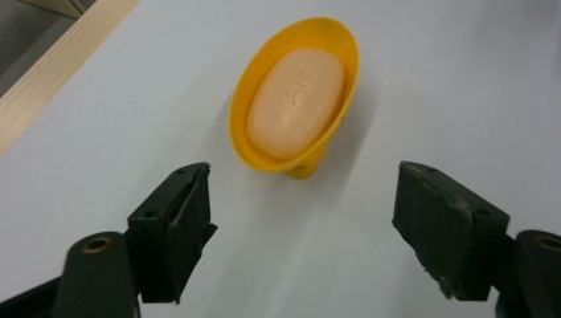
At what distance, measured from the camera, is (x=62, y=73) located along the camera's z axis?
1.087 feet

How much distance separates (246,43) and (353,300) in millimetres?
254

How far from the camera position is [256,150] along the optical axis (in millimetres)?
199

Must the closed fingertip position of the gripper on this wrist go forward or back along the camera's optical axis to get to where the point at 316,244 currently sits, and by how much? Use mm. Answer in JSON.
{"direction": "forward", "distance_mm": 91}

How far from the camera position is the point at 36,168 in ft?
0.853

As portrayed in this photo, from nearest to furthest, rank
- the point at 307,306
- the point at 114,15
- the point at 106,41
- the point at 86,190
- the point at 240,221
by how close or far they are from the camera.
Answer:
the point at 307,306 < the point at 240,221 < the point at 86,190 < the point at 106,41 < the point at 114,15

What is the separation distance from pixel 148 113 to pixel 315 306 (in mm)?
221

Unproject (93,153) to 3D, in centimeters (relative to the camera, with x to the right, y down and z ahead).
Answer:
(-17.1, -0.6, 26.1)

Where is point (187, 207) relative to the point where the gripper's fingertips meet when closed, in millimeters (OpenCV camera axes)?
(-35, 5, -37)

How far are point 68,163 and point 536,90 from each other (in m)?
0.412

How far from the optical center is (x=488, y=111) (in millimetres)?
235

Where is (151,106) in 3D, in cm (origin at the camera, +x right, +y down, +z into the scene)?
(-12.5, -5.1, 27.6)

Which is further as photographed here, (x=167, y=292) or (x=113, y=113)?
(x=113, y=113)

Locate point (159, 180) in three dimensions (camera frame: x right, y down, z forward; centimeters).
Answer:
(-10.2, 1.8, 24.0)

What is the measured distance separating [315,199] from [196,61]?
18.9cm

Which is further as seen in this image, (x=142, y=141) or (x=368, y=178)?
(x=142, y=141)

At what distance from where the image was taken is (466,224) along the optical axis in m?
0.066

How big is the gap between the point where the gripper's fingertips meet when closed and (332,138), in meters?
0.133

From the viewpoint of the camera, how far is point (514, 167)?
0.213 m

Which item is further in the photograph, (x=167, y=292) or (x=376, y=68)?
(x=376, y=68)

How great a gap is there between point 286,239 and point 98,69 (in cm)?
27.0

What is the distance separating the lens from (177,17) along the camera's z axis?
328 mm

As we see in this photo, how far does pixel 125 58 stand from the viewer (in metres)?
0.309

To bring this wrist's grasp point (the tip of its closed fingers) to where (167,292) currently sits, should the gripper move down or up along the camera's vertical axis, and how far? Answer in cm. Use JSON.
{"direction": "down", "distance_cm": 2.4}

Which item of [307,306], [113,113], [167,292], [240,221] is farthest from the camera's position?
[113,113]

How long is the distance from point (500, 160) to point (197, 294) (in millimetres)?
244

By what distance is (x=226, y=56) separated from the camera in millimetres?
293
